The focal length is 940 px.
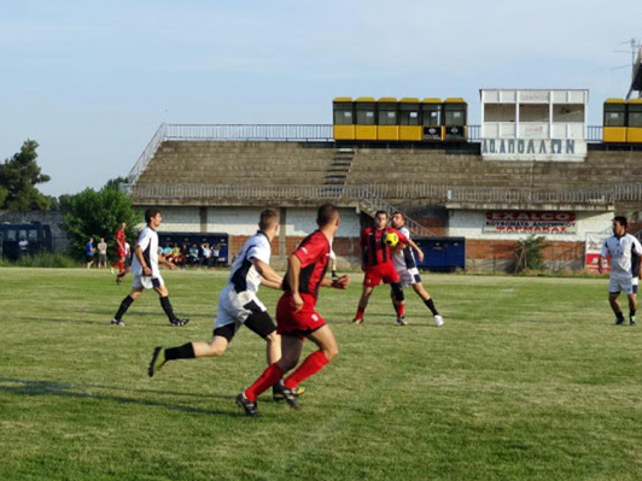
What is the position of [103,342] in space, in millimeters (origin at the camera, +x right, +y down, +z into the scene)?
(-3060, 1441, 13279)

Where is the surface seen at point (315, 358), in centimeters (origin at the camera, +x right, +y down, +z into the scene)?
(-5, 106, 847)

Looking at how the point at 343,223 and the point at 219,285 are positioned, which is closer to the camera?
the point at 219,285

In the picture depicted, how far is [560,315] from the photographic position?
19109mm

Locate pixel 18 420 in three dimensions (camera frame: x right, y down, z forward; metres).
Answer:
(-2.50, 1.49, 7.81)

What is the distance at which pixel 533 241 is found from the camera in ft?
157

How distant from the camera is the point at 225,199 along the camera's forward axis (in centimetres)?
5054

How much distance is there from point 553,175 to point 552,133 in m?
3.79

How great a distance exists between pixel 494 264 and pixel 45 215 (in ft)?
81.3

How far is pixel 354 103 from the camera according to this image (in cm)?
5865

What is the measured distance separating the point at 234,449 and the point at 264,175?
4917 centimetres

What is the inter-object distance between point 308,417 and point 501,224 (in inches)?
1647

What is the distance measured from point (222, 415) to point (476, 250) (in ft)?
137

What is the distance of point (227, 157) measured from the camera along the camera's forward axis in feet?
191

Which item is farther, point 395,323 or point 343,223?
point 343,223

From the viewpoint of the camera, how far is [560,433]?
7.55m

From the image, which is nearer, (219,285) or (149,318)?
(149,318)

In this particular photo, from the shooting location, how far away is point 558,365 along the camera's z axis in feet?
37.4

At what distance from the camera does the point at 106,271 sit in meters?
40.1

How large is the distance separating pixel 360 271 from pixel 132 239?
12112 millimetres

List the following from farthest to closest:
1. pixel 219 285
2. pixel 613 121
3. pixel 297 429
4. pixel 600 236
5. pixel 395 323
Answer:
1. pixel 613 121
2. pixel 600 236
3. pixel 219 285
4. pixel 395 323
5. pixel 297 429

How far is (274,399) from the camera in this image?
29.5ft

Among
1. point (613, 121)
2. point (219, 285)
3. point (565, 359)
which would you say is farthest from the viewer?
point (613, 121)
